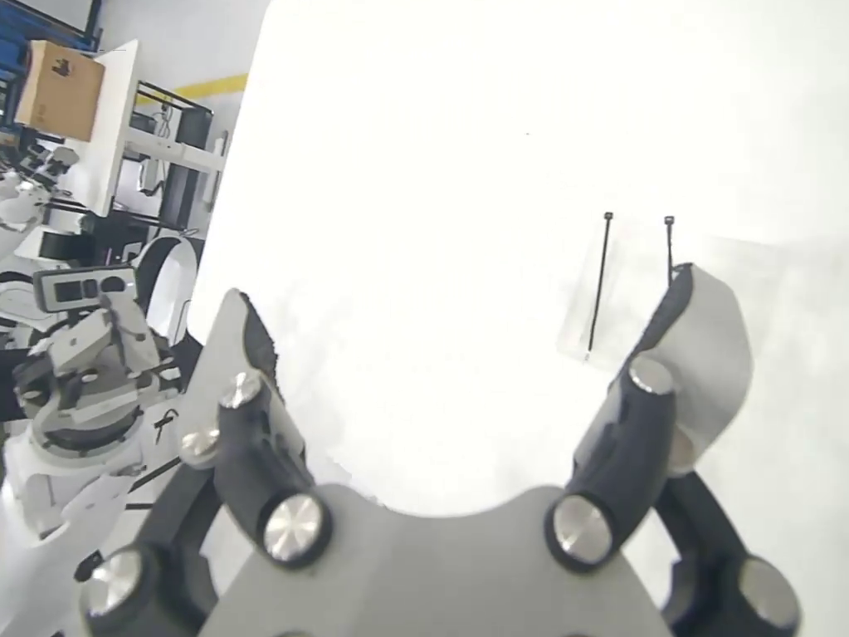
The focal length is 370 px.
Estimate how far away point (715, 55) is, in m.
0.248
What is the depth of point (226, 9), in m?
2.239
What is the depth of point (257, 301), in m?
0.524
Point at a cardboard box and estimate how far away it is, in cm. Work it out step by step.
Location: (59, 99)
Endpoints: (51, 134), (68, 49)
Size in pixels = √((68 − 51)² + (134 − 49)²) = 87 px
Physical size ≈ 31.6 cm
Distance from the camera = focal length × physical size ÷ size in pixels = 370 × 31.6 ÷ 87 = 134.4 cm
